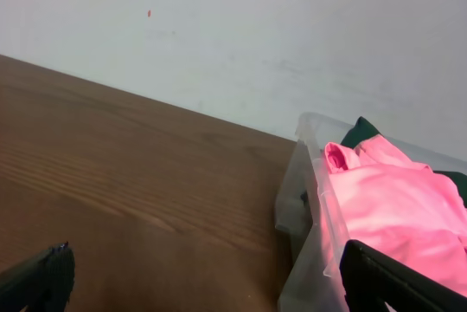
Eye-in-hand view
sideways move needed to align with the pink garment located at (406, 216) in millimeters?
156 mm right
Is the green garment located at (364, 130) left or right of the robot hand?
right
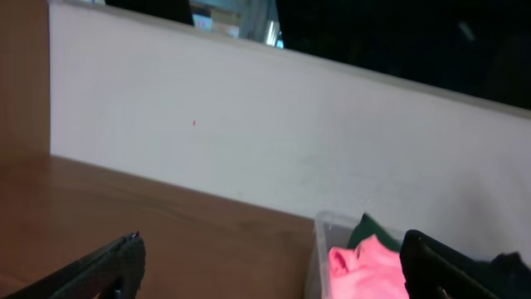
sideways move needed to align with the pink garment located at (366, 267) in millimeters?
113 mm right
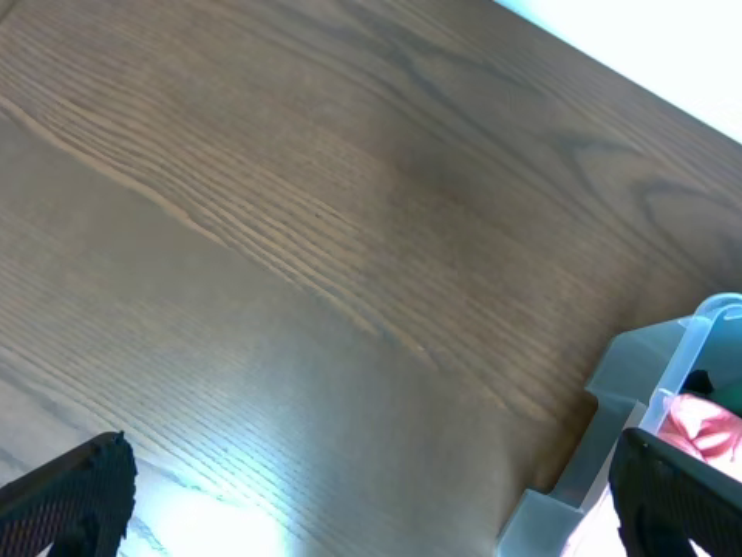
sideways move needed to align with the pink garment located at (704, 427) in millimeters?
235 mm right
